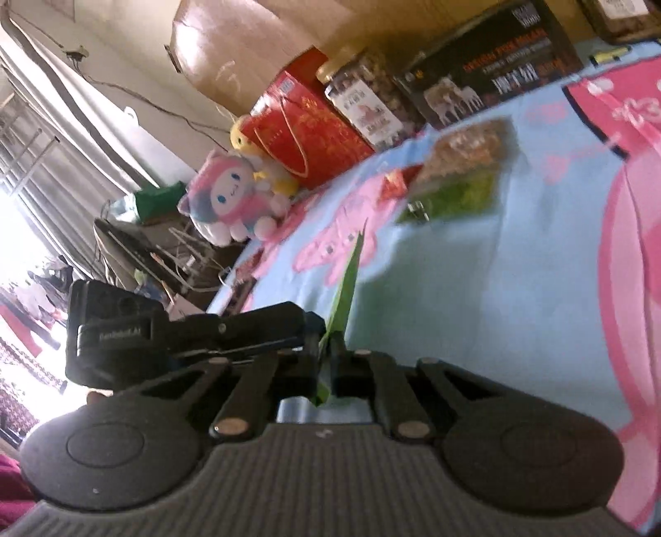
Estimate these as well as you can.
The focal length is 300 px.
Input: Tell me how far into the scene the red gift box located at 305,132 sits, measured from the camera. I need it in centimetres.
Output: approx. 48 cm
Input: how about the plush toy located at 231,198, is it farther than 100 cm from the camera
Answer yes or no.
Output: no
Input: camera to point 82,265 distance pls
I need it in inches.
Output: approx. 57 in
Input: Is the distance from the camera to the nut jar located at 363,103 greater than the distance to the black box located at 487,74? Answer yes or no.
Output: yes
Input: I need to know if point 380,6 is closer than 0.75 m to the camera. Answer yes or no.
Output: yes
